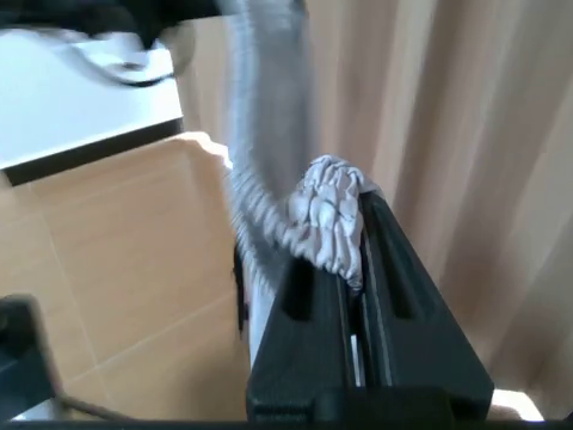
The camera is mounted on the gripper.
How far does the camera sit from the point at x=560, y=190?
About 2.0 feet.
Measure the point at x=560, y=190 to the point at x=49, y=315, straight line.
About 4.5 feet.
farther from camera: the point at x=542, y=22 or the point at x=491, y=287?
The point at x=491, y=287.
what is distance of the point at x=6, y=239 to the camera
About 5.0 feet.
